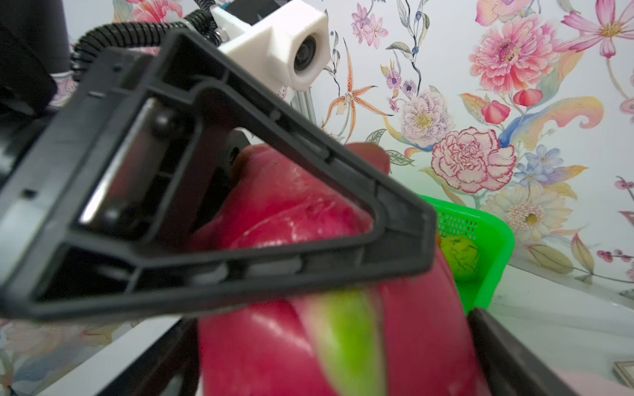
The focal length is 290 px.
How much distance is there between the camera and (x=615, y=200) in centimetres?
40.5

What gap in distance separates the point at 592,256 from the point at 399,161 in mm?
373

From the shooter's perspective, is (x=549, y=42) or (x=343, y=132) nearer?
(x=549, y=42)

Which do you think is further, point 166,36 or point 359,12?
point 359,12

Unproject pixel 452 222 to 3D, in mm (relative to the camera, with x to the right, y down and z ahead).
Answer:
(256, 40, 532)

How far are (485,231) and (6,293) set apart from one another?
1.810 feet

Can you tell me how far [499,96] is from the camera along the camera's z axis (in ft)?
1.482

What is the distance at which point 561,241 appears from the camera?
0.483 meters

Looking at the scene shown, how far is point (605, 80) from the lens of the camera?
1.147 feet

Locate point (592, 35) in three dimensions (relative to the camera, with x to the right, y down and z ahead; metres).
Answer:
(0.367, -0.201, 0.336)

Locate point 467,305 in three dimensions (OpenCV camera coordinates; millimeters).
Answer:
(243, 158, 467)

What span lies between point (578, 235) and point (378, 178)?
57.7 cm

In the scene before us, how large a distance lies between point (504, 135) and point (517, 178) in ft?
0.253

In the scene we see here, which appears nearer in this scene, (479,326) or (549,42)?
(479,326)

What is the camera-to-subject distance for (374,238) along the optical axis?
0.211 ft

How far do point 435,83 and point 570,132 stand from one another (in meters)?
0.225

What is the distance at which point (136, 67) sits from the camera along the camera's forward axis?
68 mm

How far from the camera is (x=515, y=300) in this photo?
460mm

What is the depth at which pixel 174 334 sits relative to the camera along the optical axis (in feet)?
0.287

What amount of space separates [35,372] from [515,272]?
0.872 m

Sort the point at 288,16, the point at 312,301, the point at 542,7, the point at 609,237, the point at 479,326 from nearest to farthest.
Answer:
the point at 312,301, the point at 479,326, the point at 288,16, the point at 542,7, the point at 609,237

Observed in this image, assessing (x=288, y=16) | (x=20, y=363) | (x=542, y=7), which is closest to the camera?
(x=288, y=16)

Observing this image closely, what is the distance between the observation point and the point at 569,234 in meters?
0.470
